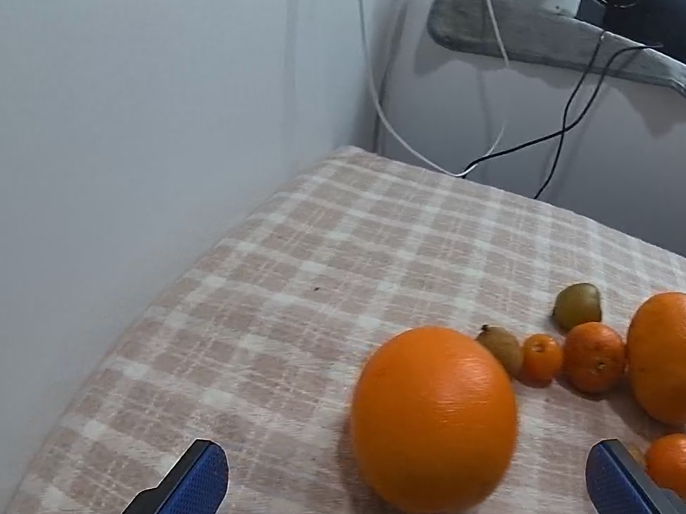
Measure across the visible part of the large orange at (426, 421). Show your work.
Real size ≈ 5.9 cm
Endpoints: (350, 421), (516, 421)
Apparent size = 516 - 350 = 166 px
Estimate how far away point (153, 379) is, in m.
0.181
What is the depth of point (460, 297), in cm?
26.9
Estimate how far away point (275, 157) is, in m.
0.320
